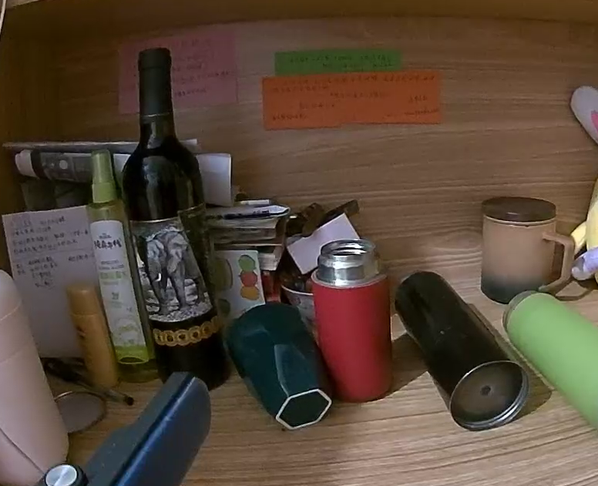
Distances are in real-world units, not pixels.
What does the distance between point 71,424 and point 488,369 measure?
0.355 meters

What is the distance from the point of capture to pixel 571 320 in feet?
1.121

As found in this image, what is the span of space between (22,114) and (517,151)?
585 mm

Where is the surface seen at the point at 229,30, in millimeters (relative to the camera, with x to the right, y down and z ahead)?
(-90, -243, 509)

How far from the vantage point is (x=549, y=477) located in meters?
0.255

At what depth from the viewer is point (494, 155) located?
546 millimetres

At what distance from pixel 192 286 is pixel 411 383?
0.206 meters

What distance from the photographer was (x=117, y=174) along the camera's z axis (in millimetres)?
407

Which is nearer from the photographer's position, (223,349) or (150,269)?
(150,269)

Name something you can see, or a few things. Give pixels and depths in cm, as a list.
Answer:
- lidded brown mug (520, 249): 48.6 cm
- spray bottle (115, 269): 40.8 cm
- wine bottle (173, 238): 37.2 cm
- dark teal cup (281, 373): 34.7 cm
- green tumbler (574, 357): 30.5 cm
- black tumbler (462, 365): 31.6 cm

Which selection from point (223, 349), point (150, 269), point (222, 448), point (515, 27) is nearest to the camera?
point (222, 448)

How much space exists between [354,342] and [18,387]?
25.7cm

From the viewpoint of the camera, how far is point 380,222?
0.572 metres

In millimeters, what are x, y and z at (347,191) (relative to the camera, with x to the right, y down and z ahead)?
(57, -62, 561)

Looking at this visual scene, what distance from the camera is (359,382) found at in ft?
1.219

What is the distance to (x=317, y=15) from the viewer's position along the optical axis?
48.3cm

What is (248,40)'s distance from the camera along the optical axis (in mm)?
513

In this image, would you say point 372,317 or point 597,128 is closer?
point 372,317
